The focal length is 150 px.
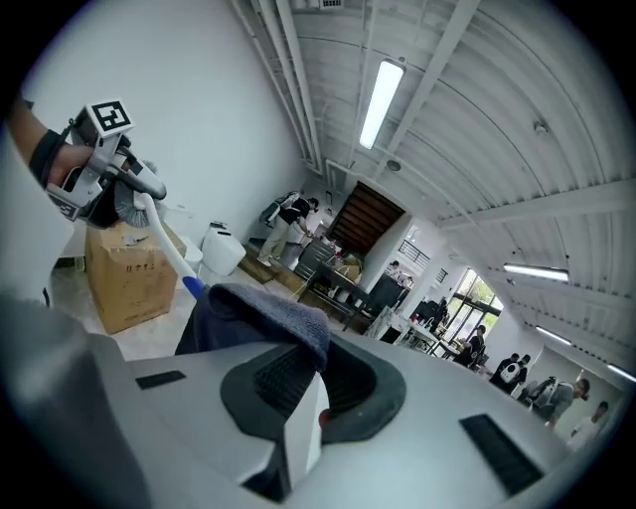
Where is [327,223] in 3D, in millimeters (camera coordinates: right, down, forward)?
(261, -1030, 4734)

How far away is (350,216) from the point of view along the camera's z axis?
401.9 centimetres

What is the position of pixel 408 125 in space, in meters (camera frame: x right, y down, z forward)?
(0.936, -1.355, 1.142)

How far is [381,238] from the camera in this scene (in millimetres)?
4041

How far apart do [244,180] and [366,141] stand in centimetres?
178.0

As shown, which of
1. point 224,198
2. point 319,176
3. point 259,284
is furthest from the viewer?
point 319,176

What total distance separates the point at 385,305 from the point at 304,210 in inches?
100.98

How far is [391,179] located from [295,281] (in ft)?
8.90

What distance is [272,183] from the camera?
269.0cm

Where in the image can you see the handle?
[164,244]

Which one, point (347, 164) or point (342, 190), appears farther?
point (342, 190)

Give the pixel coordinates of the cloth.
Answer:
(253,313)

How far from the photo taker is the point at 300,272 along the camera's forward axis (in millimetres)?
2961

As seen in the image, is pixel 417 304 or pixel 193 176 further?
pixel 417 304

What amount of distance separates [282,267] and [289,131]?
251.8cm

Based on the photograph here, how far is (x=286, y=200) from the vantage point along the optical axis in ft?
8.31

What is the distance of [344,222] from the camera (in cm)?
428.9

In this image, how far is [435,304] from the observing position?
3.12m

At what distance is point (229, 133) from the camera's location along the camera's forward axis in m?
1.28
